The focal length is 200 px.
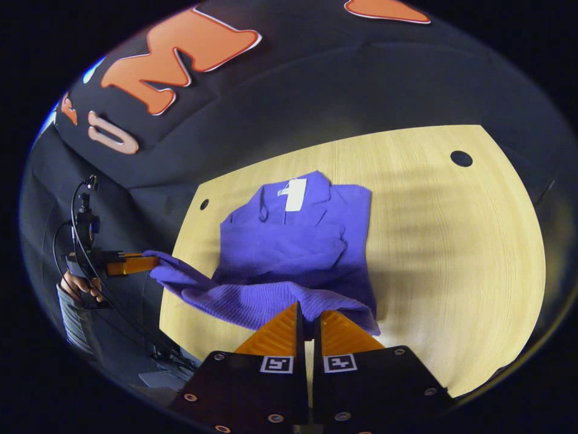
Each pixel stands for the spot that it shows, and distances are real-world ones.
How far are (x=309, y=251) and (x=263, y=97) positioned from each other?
0.399m

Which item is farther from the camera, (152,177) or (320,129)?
(152,177)

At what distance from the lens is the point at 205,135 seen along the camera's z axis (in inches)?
19.71

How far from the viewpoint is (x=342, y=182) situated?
43.6 centimetres

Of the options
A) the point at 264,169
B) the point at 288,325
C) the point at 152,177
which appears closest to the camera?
the point at 288,325

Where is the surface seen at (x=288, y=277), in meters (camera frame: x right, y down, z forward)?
(-0.002, 0.132, 0.357)

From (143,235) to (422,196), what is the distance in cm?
128.0

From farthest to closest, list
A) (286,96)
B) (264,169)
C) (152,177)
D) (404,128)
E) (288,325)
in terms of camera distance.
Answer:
1. (152,177)
2. (264,169)
3. (404,128)
4. (286,96)
5. (288,325)

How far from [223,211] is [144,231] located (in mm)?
703

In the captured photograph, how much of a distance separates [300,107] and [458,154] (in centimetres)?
39.8

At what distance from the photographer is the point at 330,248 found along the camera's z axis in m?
0.346

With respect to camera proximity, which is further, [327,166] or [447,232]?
[327,166]

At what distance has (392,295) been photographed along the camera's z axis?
25.1 centimetres

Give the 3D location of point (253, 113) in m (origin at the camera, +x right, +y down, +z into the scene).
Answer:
(-0.092, -0.295, 0.416)

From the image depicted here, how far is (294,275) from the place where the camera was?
0.354 metres

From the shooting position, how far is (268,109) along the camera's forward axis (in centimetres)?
40.2

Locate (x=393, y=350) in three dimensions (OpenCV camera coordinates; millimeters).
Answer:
(47, 69, 58)

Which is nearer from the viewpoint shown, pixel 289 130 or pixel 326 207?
pixel 326 207

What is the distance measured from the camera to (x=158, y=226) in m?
1.004

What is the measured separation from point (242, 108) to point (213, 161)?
12.70 inches

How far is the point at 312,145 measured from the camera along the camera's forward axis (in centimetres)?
55.2

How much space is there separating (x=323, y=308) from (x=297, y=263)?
24.3 centimetres

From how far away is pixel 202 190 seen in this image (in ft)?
2.738
